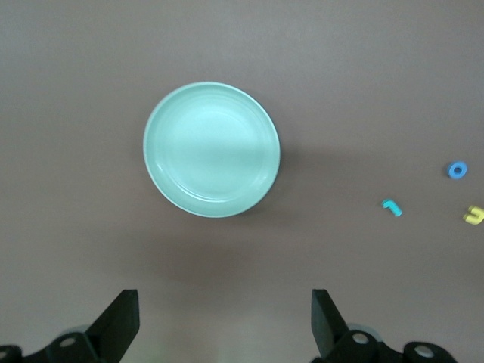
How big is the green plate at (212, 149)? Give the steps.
Actual span ≈ 19.7 cm
Edges: (144, 149), (279, 149)
Span in pixels = 279 - 144 = 135 px
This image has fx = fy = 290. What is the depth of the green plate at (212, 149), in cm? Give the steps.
Distance = focal length × actual span / span in pixels = 290 × 19.7 / 135 = 42.3 cm
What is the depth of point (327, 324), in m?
0.120
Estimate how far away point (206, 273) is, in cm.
51.4
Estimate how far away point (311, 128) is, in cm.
42.9
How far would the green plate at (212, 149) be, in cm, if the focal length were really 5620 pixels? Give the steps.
Distance = focal length × actual span / span in pixels = 5620 × 19.7 / 135 = 820.1 cm
